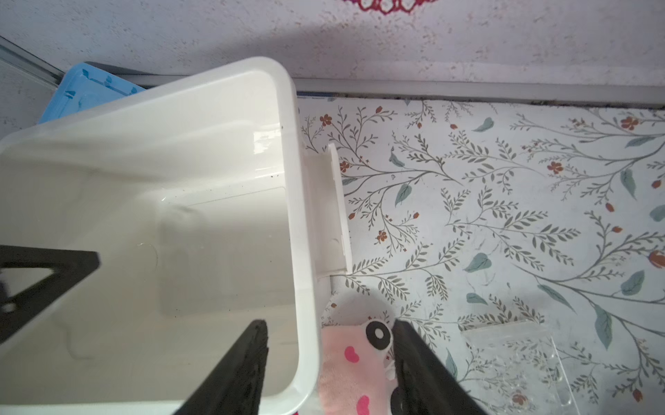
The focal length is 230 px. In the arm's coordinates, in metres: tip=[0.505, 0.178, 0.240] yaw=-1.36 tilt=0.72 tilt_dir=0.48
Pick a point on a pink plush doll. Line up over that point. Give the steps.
Pink plush doll: at (356, 378)
Spot straight below the gripper: (365, 282)
Offset right in the image ≈ -0.005 m
Offset up in the image ≈ -0.072 m
Image right, in the arm's axes = (cos(yaw), sin(yaw)) = (cos(-1.36), sin(-1.36)) = (0.209, -0.978)
Image up, in the arm's axes = (-sin(yaw), cos(yaw)) = (0.978, 0.209)
Move = offset right * image right + offset up * image up = -0.005 * (0.209, -0.978) + (-0.072) * (0.978, 0.209) = (-0.071, -0.010) m
Goal = tip + move = (0.505, 0.178) + (-0.071, -0.010) = (0.434, 0.168) m
Distance to move = sqrt((-0.071)^2 + (-0.010)^2) = 0.072 m
Lined up before moving (within 0.02 m)? 0.072 >= 0.02, so no
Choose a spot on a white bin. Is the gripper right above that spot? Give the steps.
White bin: at (174, 179)
Spot straight below the gripper: (365, 282)
Offset right in the image ≈ -0.276 m
Offset up in the image ≈ 0.137 m
Image right, in the arm's axes = (cos(yaw), sin(yaw)) = (cos(-1.36), sin(-1.36)) = (0.209, -0.978)
Image up, in the arm's axes = (-sin(yaw), cos(yaw)) = (0.978, 0.209)
Move = offset right * image right + offset up * image up = -0.276 * (0.209, -0.978) + 0.137 * (0.978, 0.209) = (0.076, 0.299) m
Goal = tip + move = (0.505, 0.178) + (0.076, 0.299) = (0.581, 0.477) m
Distance to move = sqrt(0.076^2 + 0.299^2) = 0.309 m
Lined up (within 0.02 m)? 0.309 >= 0.02, so no
